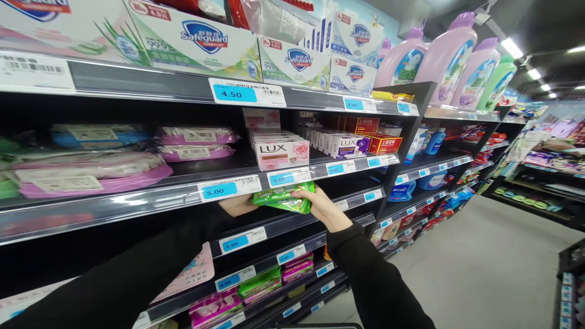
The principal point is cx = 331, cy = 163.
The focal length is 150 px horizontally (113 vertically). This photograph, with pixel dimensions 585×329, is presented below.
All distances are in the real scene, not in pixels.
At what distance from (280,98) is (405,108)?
11.50 inches

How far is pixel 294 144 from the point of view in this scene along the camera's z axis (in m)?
0.26

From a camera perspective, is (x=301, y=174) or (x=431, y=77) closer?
(x=301, y=174)

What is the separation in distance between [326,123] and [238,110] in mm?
278

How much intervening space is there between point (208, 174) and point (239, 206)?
4.42 inches

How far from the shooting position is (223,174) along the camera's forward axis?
23.2cm

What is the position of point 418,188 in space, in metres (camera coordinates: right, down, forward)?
(0.632, 0.247, 1.071)

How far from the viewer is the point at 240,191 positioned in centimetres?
24.1

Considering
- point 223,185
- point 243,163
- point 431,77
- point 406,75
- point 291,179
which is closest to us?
point 223,185

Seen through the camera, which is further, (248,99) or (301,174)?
(301,174)

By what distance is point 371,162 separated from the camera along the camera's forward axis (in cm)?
39.4

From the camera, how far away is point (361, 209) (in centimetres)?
69.7

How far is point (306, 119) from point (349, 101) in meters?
0.27

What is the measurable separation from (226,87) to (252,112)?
0.23 meters

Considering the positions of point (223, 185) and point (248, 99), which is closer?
point (248, 99)

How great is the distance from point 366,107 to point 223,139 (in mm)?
302

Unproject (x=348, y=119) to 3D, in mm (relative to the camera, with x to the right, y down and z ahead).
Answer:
(54, -182, 467)

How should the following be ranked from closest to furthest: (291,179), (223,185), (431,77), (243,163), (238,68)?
1. (238,68)
2. (223,185)
3. (291,179)
4. (243,163)
5. (431,77)

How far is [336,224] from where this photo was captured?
0.27m

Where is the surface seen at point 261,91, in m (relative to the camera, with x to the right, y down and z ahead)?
(-0.091, -0.123, 0.190)

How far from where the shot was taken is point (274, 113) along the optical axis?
1.338 feet

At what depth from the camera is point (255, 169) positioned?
0.26 m

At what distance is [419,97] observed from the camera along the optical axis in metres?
0.37
